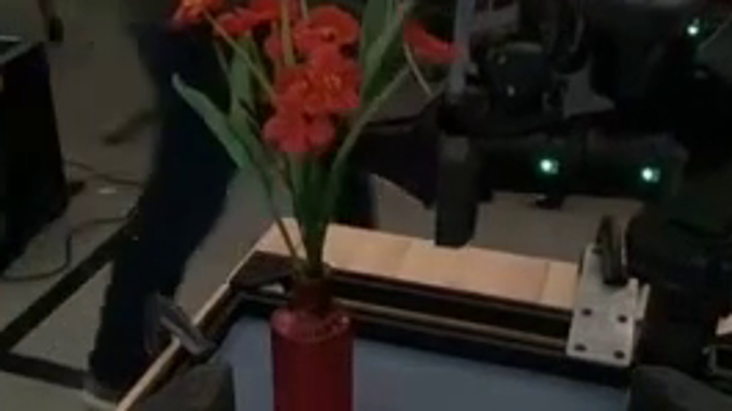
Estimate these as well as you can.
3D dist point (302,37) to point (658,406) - 0.421 m
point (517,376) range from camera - 0.715 m
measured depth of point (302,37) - 0.499 m
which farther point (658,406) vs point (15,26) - point (15,26)
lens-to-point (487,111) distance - 0.535 m
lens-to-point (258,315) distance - 0.782 m
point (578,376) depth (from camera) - 0.713 m
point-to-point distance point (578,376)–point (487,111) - 0.281 m
